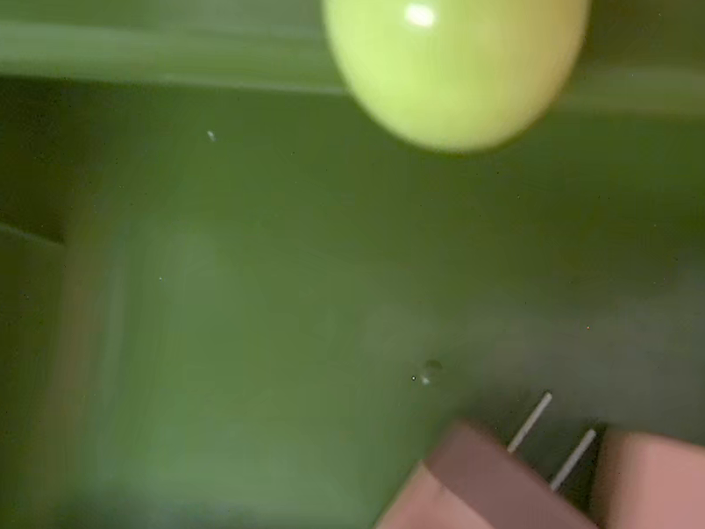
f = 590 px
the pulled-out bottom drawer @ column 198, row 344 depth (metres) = 0.164
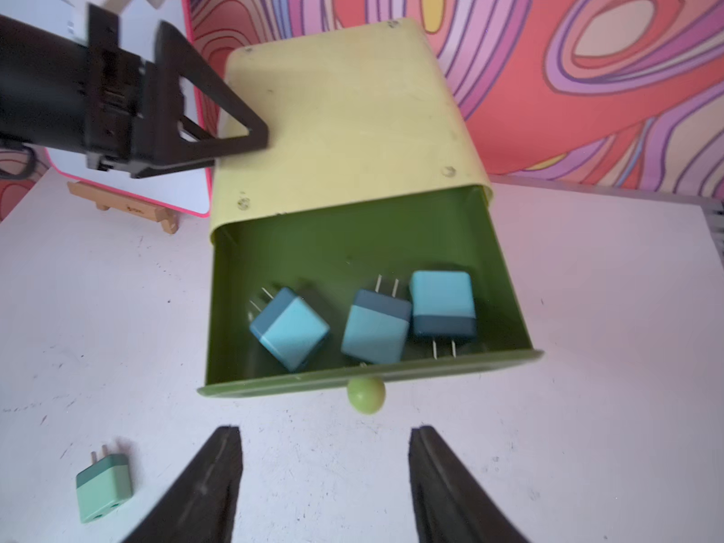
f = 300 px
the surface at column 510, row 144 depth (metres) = 0.488
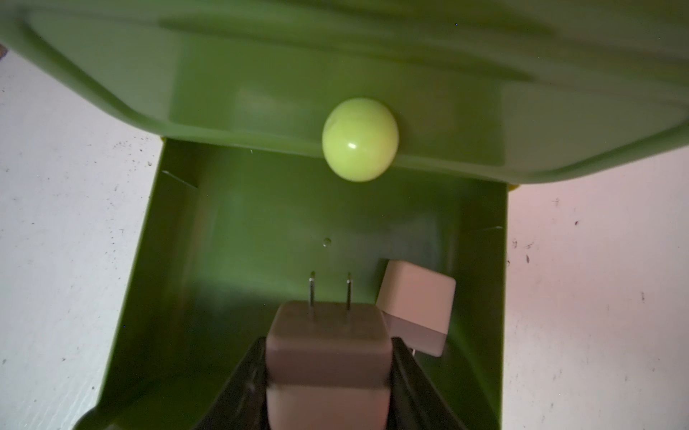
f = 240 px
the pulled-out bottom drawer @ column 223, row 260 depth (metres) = 0.168
